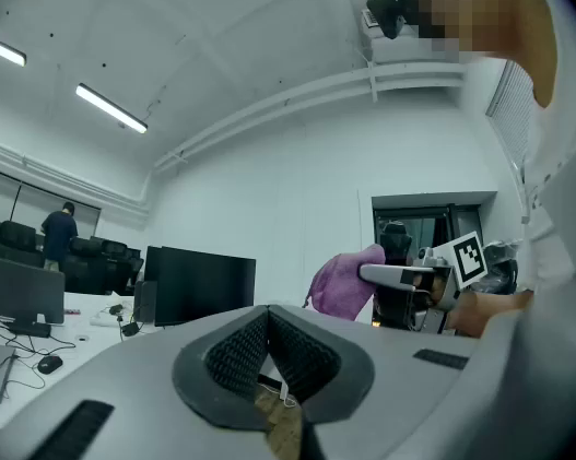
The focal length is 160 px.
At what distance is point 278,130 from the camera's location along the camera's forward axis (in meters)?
1.995

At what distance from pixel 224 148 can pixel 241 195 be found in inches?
42.53

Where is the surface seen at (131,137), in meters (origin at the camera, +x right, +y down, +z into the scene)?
(-3.084, -1.883, 2.158)

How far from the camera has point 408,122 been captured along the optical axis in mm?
1354

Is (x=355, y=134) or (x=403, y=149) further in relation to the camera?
(x=355, y=134)

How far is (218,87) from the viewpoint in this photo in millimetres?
1752

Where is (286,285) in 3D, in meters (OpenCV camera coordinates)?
(-0.005, 0.516, 1.488)

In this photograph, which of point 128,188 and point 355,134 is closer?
point 355,134

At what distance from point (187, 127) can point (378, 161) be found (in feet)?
10.114

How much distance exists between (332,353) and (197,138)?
2710 millimetres

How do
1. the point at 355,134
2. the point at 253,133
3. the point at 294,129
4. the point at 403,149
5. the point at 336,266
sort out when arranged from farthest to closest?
1. the point at 253,133
2. the point at 294,129
3. the point at 355,134
4. the point at 403,149
5. the point at 336,266

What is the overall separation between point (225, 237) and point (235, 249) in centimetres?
23.3

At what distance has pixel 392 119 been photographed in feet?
4.671

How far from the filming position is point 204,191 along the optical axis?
91.06 inches

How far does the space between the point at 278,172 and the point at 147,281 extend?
1.630 meters

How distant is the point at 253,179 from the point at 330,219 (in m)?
1.083

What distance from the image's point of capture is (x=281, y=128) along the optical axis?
1976 mm

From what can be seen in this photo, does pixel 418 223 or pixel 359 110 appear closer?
pixel 418 223

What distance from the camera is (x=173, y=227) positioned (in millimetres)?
2480

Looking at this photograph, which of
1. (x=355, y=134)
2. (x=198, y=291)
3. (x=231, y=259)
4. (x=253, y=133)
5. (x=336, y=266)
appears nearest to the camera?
(x=336, y=266)

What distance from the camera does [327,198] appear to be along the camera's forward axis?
152.8 cm

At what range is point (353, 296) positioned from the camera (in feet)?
0.776

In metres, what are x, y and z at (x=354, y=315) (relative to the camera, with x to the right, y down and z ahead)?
(0.104, 0.130, 0.234)
